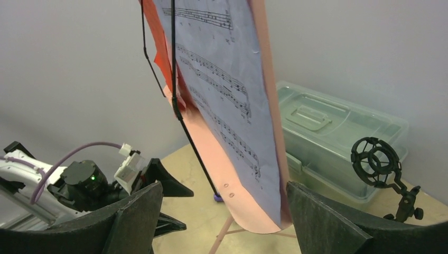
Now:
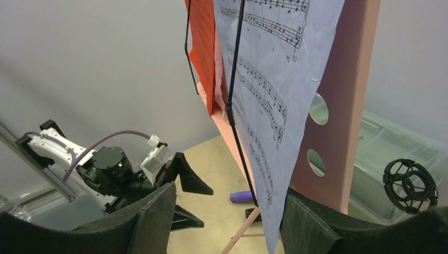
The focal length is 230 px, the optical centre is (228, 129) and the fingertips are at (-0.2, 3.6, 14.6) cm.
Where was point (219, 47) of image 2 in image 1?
[169, 47]
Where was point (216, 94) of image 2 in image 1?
[177, 94]
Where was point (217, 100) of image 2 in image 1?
[180, 101]
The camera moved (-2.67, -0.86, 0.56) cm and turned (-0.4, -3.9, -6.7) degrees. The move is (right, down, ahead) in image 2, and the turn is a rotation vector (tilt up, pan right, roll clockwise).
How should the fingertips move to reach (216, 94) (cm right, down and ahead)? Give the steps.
Match in image 1: (177, 94)
Lens distortion: small
With the camera's turn undone = (177, 94) rotated by (0.4, 3.9, 6.7) degrees = (198, 88)
Parallax in x = 198 - 216 = -18 px
Pixels from centre = 198 - 228 = -30 px
Depth = (focal length * move right - pixels from centre * move ahead) / parallax = (230 * (-2.67) - (-30) * 0.56) / (-18) = (-614.1 - (-16.8)) / (-18) = -597.3 / (-18) = 33.2 cm
Right of the camera = (x - centre x) * depth / focal length = (216 - 228) * 33.2 / 230 = -1.7 cm
Down from the camera = (y - centre y) * depth / focal length = (94 - 129) * 33.2 / 230 = -5.1 cm
From the fingertips = (right, down, depth) - fingertips = (-1.7, -5.1, 33.2) - (-0.2, 3.6, 14.6) = (-1.5, -8.7, 18.6) cm
If I closed now, would that point be between the fingertips? no
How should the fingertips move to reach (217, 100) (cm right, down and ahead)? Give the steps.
Match in image 1: (180, 101)
Lens distortion: small
With the camera's turn undone = (180, 101) rotated by (0.4, 3.9, 6.7) degrees = (200, 95)
Parallax in x = 200 - 217 = -17 px
Pixels from centre = 200 - 228 = -28 px
Depth = (focal length * move right - pixels from centre * move ahead) / parallax = (230 * (-2.67) - (-28) * 0.56) / (-17) = (-614.1 - (-15.68)) / (-17) = -598.42 / (-17) = 35.2 cm
Right of the camera = (x - centre x) * depth / focal length = (217 - 228) * 35.2 / 230 = -1.7 cm
Down from the camera = (y - centre y) * depth / focal length = (100 - 129) * 35.2 / 230 = -4.4 cm
From the fingertips = (right, down, depth) - fingertips = (-1.7, -4.4, 35.2) - (-0.2, 3.6, 14.6) = (-1.5, -8.0, 20.6) cm
If I closed now, would that point be between the fingertips? no
